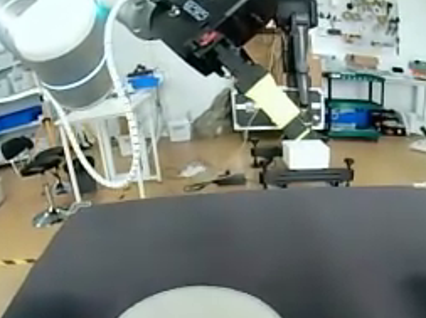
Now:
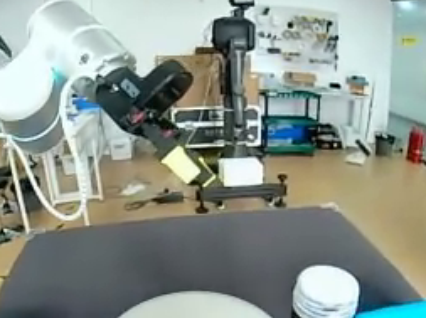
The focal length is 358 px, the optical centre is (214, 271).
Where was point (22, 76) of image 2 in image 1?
[56, 11]
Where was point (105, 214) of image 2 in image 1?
[162, 194]
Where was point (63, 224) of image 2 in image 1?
[113, 200]
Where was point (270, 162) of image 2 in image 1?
[334, 146]
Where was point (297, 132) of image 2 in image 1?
[360, 116]
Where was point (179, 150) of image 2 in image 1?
[266, 81]
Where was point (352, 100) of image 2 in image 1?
[416, 85]
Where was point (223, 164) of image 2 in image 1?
[287, 146]
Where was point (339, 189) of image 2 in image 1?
[405, 176]
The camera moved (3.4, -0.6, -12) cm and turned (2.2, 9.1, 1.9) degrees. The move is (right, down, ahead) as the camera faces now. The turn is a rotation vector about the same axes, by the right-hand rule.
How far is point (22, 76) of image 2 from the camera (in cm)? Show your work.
Same point in image 1: (56, 11)
Lens distortion: too large to triangulate
Depth by eye ≈ 39.7 cm
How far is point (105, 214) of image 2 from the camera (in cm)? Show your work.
Same point in image 1: (162, 194)
Lens distortion: too large to triangulate
Depth by eye ≈ 263.3 cm
